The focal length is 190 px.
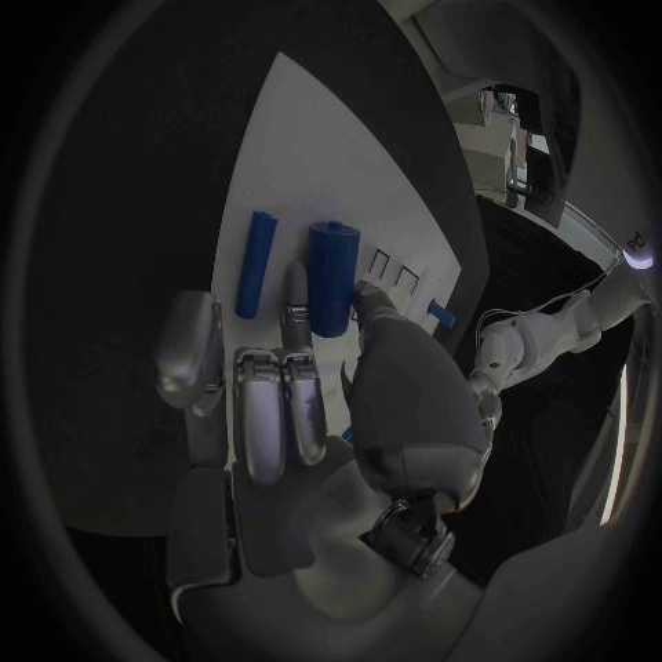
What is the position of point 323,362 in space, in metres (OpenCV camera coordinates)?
(-0.002, 0.025, 0.187)

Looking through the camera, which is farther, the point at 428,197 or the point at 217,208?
the point at 428,197

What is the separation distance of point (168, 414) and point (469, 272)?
0.546 meters

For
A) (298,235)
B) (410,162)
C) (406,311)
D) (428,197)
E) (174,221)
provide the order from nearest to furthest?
(174,221) → (298,235) → (410,162) → (428,197) → (406,311)

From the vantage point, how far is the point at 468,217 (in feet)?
0.817

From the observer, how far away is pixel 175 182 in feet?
0.216

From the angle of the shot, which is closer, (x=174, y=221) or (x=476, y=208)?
(x=174, y=221)

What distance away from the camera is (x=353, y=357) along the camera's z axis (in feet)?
0.704

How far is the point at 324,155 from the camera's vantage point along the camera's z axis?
10.2cm

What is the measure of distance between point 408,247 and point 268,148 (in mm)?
162

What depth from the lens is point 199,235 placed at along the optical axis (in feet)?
0.279

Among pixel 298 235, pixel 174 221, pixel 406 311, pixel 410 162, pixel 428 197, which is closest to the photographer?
pixel 174 221

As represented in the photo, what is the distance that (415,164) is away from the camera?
0.145 m

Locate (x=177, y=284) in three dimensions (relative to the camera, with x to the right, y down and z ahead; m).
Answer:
(-0.087, -0.022, 0.088)

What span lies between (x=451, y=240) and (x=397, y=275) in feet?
0.525

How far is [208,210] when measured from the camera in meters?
0.082

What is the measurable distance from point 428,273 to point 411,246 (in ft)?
0.199

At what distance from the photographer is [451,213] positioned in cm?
21.2

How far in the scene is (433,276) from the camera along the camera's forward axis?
9.48 inches

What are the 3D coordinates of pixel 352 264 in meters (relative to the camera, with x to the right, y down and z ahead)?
(0.017, -0.034, 0.115)

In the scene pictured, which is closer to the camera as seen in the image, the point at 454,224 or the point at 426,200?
the point at 426,200

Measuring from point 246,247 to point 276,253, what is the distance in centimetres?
2.3

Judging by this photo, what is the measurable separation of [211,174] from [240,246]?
0.038 meters
